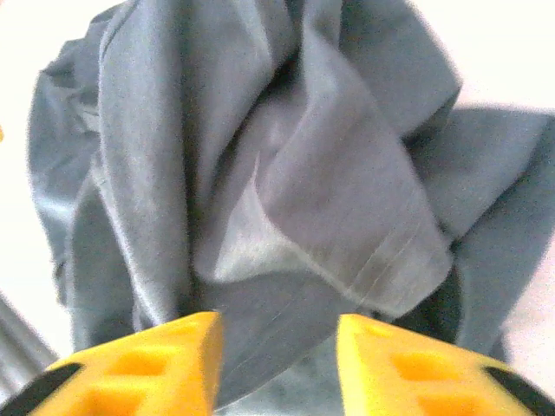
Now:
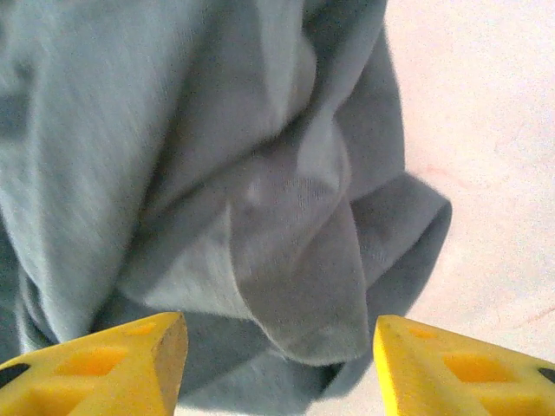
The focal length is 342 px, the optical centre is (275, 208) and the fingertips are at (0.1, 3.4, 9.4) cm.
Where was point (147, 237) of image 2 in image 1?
[205, 213]
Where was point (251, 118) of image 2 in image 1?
[245, 64]
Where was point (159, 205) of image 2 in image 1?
[203, 178]
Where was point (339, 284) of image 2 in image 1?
[388, 201]
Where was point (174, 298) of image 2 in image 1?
[234, 259]
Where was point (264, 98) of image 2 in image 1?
[247, 40]
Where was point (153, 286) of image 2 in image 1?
[218, 254]
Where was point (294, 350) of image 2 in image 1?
[362, 289]
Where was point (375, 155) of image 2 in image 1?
[411, 83]
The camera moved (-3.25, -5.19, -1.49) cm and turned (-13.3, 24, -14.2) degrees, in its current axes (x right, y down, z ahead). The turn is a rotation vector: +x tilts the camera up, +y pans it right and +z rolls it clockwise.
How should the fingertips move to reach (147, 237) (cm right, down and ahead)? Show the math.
Match in image 1: (205, 213)
Lens distortion: small
Without the rotation = (205, 213) rotated by (13.3, -24, 14.2) degrees = (38, 82)
Parallax in y = 82 − 237 = -155 px
Pixels from centre = 82 − 208 = -126 px
Depth = (focal length × move down − pixels from centre × move ahead) ÷ parallax = (342 × (-5.19) − (-126) × (-1.49)) ÷ (-155) = (-1774.98 − 187.74) ÷ (-155) = -1962.72 ÷ (-155) = 12.7 cm
Right of the camera = (x − centre x) × depth ÷ focal length = (147 − 275) × 12.7 ÷ 342 = -4.8 cm
Down from the camera = (y − centre y) × depth ÷ focal length = (237 − 208) × 12.7 ÷ 342 = 1.1 cm
Offset = (right, down, depth) − fingertips = (-4.8, 1.1, 12.7) − (0.1, 3.4, 9.4) = (-4.9, -2.3, 3.3) cm
If I closed now, would that point be between the fingertips? no
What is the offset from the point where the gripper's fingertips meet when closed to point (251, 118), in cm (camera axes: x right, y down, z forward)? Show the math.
Match in image 1: (245, 64)
Lens distortion: small
Without the rotation = (245, 64) rotated by (13.3, -24, 14.2) degrees = (131, -93)
Parallax in y = -93 − 118 = -211 px
Pixels from centre = -93 − 208 = -301 px
Depth = (focal length × move down − pixels from centre × move ahead) ÷ parallax = (342 × (-5.19) − (-301) × (-1.49)) ÷ (-211) = (-1774.98 − 448.49) ÷ (-211) = -2223.47 ÷ (-211) = 10.5 cm
Right of the camera = (x − centre x) × depth ÷ focal length = (251 − 275) × 10.5 ÷ 342 = -0.7 cm
Down from the camera = (y − centre y) × depth ÷ focal length = (118 − 208) × 10.5 ÷ 342 = -2.8 cm
Offset = (right, down, depth) − fingertips = (-0.7, -2.8, 10.5) − (0.1, 3.4, 9.4) = (-0.8, -6.2, 1.1) cm
If I closed now, would that point be between the fingertips? no
